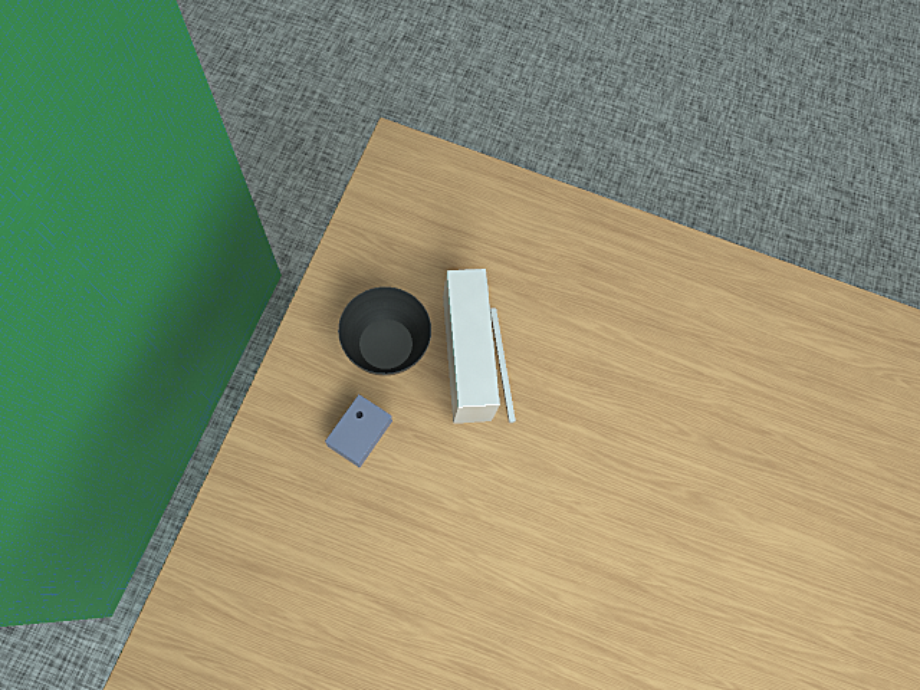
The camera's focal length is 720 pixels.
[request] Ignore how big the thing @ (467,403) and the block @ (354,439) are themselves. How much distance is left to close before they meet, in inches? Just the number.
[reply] 3.4
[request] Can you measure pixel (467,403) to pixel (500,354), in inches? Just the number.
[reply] 5.6
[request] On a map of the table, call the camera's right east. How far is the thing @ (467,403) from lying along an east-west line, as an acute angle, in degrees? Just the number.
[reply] 85
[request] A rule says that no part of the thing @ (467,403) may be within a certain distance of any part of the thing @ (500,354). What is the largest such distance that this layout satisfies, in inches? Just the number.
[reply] 0.6
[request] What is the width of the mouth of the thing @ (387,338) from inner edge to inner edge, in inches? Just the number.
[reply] 5.0
